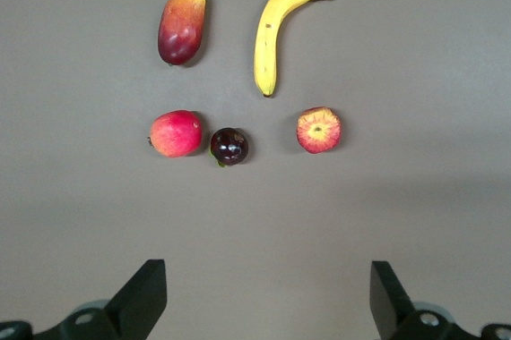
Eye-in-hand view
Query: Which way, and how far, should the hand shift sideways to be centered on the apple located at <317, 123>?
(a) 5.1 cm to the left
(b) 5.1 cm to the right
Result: (b) 5.1 cm to the right
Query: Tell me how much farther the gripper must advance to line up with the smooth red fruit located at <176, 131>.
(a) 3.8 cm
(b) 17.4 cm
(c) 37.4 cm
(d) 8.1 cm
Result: (c) 37.4 cm
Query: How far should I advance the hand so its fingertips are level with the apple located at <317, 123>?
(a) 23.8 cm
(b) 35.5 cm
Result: (b) 35.5 cm
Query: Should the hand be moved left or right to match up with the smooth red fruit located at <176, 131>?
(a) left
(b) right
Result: (a) left
